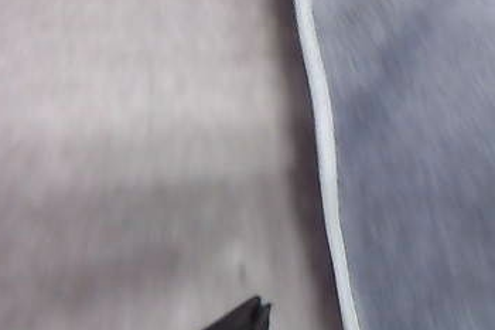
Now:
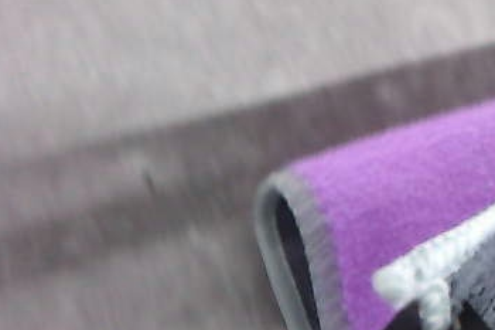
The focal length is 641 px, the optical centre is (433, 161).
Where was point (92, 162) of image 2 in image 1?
[200, 249]
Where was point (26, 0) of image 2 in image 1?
[170, 119]
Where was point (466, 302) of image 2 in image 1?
on the gripper
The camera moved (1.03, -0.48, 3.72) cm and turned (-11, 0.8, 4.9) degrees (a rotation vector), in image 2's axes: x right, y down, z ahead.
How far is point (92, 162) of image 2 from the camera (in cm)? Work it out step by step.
In image 1: (200, 249)
Lens distortion: small
Without the rotation = (200, 249) rotated by (11, -0.8, -4.9) degrees = (195, 145)
Parallax in x = 195 - 92 = 103 px
Pixels from centre = 195 - 433 = -238 px
Depth = (focal length · move right - pixels from centre · move ahead) / parallax = (641 · 1.03 - (-238) · 3.72) / 103 = (660.23 - (-885.36)) / 103 = 1545.59 / 103 = 15.0 cm
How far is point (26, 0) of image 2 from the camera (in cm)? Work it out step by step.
In image 1: (170, 119)
Lens distortion: small
Without the rotation = (170, 119) rotated by (11, -0.8, -4.9) degrees = (144, 16)
Parallax in x = 144 - 26 = 118 px
Pixels from centre = 144 - 433 = -289 px
Depth = (focal length · move right - pixels from centre · move ahead) / parallax = (641 · 1.03 - (-289) · 3.72) / 118 = (660.23 - (-1075.08)) / 118 = 1735.31 / 118 = 14.7 cm
